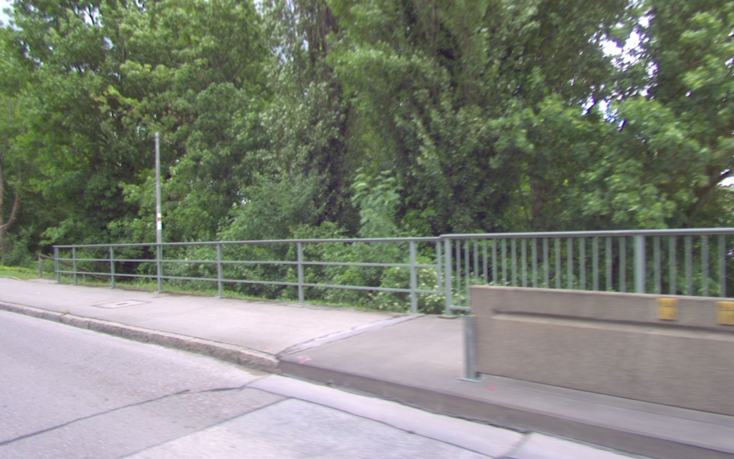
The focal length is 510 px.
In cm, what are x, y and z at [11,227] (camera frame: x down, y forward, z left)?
(-9, 3208, 2296)

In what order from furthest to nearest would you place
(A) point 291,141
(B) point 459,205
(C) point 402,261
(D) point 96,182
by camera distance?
(D) point 96,182 > (A) point 291,141 > (B) point 459,205 > (C) point 402,261

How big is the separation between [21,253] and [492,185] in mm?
29836

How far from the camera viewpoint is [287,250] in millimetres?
14288

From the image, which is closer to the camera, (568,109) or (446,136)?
(568,109)

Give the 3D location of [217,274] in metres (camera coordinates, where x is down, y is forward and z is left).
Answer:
(1.14, 13.13, 3.88)

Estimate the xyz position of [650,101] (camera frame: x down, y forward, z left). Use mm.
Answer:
(-2215, 9390, -5021)

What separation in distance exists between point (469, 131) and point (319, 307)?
460 centimetres

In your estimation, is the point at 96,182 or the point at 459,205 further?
the point at 96,182

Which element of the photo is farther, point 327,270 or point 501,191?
point 327,270

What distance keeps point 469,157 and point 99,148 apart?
1692 centimetres

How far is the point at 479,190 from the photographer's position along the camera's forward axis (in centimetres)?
1124

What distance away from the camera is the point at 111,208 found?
22.0 metres

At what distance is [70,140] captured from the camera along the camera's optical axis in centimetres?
2338

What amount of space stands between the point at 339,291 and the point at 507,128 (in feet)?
16.1

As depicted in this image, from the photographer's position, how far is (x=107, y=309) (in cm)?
930

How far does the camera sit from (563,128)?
12.2 metres

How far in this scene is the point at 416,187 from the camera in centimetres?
1198

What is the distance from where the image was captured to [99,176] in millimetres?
21101

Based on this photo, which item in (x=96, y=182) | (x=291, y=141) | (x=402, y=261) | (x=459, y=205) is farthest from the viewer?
(x=96, y=182)

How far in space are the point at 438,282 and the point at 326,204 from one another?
7317mm

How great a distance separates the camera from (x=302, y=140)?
51.9ft

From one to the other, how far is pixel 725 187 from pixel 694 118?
3.28 metres
